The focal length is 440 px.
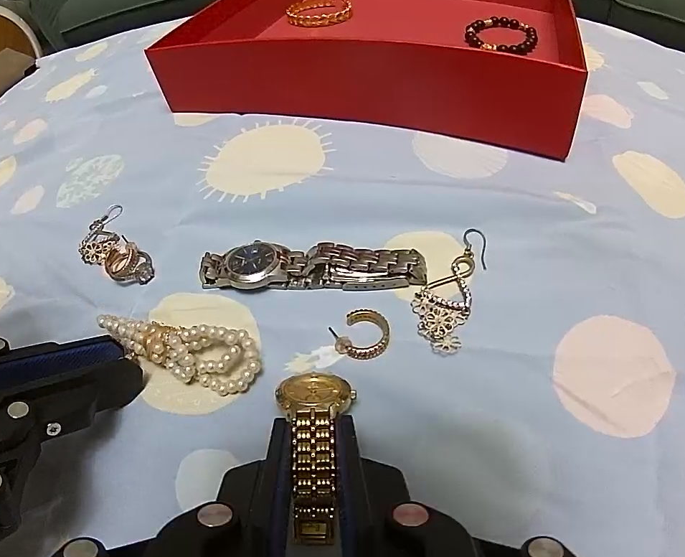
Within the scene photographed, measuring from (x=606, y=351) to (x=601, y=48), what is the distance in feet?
0.882

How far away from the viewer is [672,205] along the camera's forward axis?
167 mm

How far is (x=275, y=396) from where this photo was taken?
0.133 metres

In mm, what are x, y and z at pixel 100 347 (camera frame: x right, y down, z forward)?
(-87, 24, 140)

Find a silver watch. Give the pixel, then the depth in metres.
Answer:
[311,268], 0.165 metres

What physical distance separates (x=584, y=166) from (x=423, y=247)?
9.9 centimetres

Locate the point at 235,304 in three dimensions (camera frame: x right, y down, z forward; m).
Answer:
(-0.040, 0.010, 0.163)

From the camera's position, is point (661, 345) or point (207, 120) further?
point (207, 120)

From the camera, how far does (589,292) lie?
0.146 metres

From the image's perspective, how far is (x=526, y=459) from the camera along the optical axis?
115mm

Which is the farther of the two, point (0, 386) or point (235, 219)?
point (235, 219)

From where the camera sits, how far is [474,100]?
18.6 cm

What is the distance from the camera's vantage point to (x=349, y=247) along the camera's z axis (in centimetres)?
16.8

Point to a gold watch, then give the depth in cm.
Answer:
[313, 423], 11.7 cm

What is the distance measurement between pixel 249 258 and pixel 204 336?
1.52 inches

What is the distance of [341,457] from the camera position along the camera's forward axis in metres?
0.097

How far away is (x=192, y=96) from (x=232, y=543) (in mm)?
250

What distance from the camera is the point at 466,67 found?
0.174m

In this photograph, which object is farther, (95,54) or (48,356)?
(95,54)

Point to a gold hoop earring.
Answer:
(369, 334)
